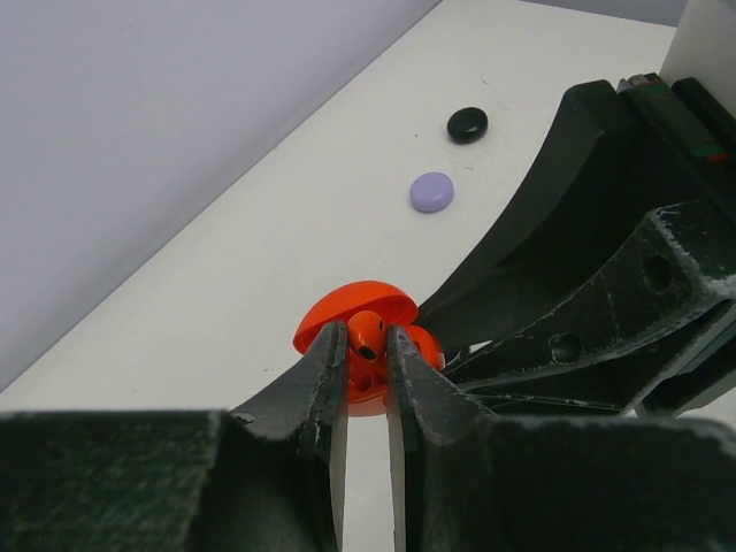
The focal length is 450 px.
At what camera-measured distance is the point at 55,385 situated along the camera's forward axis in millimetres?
573

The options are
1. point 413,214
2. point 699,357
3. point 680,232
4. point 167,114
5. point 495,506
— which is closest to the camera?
point 495,506

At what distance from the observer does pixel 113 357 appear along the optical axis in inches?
22.20

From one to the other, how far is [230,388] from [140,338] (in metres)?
0.171

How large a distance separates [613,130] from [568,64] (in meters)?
0.532

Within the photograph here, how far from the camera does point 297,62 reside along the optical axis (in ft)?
2.147

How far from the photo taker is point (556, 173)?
0.125 meters

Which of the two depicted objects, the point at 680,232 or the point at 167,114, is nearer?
the point at 680,232

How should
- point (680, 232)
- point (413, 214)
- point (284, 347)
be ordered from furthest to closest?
1. point (413, 214)
2. point (284, 347)
3. point (680, 232)

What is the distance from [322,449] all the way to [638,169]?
102mm

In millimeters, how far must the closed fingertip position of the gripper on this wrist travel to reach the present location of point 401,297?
18

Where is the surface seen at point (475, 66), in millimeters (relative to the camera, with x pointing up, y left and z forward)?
(292, -146, 610)

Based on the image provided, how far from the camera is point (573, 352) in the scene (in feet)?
0.389

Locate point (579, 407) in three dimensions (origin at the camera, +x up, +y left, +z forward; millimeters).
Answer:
(-41, -68, 144)

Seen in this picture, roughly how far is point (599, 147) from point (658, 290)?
0.127 ft

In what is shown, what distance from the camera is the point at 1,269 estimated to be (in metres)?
0.552

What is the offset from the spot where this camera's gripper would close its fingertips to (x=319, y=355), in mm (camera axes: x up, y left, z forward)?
(-1, 12, -37)

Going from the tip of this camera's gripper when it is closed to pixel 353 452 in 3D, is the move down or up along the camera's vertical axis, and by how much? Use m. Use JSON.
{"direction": "down", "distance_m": 0.133}

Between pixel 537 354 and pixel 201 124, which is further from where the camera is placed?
pixel 201 124

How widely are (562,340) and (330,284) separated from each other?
393 mm

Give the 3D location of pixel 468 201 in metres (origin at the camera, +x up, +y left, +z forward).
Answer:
(0.086, -0.110, 0.495)

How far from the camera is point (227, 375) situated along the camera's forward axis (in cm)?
48.8

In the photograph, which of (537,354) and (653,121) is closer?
(653,121)

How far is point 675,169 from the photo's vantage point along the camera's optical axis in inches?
3.93

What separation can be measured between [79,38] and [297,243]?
320mm

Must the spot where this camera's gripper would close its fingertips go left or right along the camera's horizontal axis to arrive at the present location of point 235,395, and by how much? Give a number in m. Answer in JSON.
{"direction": "left", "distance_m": 0.140}

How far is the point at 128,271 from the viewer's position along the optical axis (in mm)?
658
